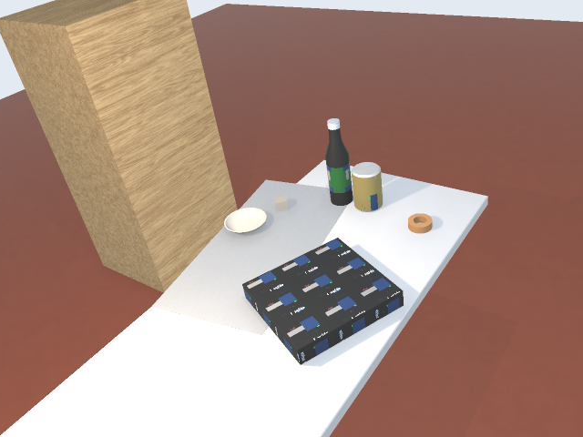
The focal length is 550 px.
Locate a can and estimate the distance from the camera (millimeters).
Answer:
(367,187), 1351 millimeters

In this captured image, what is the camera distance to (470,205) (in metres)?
1.359

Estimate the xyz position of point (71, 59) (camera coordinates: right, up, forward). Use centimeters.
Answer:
(-76.4, 55.3, 193.8)

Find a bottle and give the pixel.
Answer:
[338,166]

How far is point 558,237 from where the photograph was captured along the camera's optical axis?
2456 mm

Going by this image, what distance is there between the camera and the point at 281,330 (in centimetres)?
104.6

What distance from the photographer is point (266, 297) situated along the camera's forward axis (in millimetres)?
1130

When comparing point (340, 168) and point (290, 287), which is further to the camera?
point (340, 168)

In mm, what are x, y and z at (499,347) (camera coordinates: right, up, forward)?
(774, -480, 2004)

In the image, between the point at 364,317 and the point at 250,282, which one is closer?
the point at 364,317

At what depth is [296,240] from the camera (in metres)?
1.343

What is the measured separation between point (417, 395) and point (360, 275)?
94.6cm

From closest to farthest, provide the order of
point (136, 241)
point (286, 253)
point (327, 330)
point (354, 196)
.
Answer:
point (327, 330)
point (286, 253)
point (354, 196)
point (136, 241)

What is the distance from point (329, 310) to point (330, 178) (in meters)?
0.440

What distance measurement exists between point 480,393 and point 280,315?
1.107 m

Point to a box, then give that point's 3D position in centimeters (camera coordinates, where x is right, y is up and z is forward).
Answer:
(322,299), at (6.2, -16.2, 110.1)

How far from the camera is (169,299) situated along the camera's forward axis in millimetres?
1232

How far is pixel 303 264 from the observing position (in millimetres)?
1198

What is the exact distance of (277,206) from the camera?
4.754 ft

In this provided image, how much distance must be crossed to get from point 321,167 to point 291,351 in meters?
0.717
